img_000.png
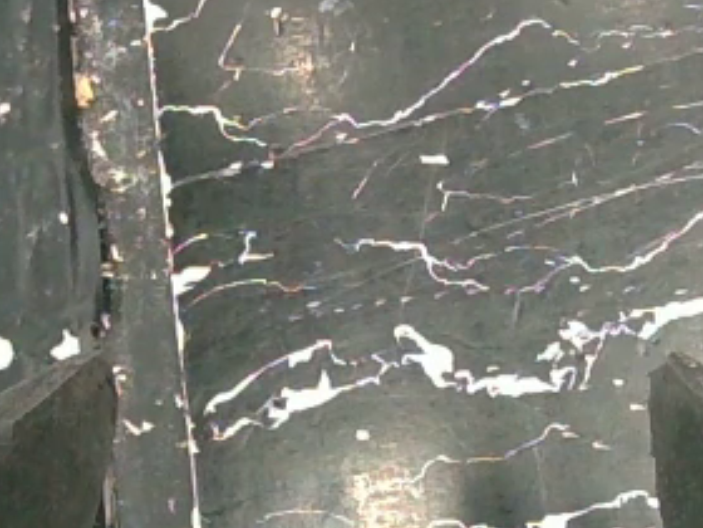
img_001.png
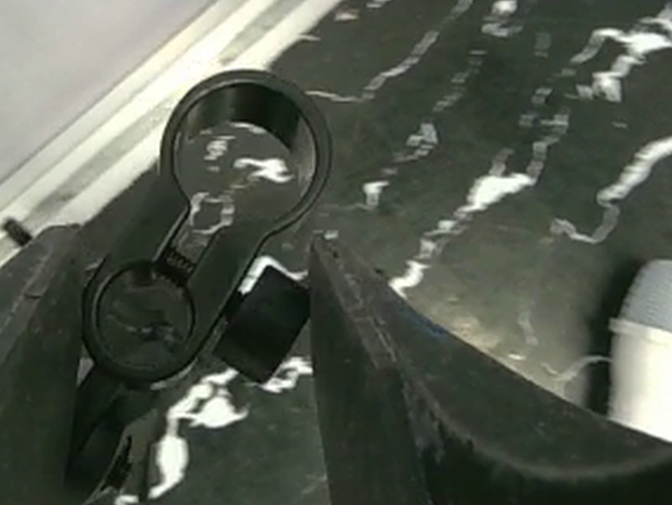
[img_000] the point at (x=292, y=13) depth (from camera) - 13.2 inches
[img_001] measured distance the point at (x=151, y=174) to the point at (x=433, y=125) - 5.2 inches
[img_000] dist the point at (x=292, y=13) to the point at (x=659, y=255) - 5.8 inches
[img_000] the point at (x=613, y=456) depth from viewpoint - 10.5 inches
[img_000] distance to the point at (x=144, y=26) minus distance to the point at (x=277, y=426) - 2.4 inches
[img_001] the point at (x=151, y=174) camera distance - 16.6 inches
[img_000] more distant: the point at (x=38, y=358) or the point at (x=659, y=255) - The point at (x=38, y=358)
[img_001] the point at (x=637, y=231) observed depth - 16.6 inches
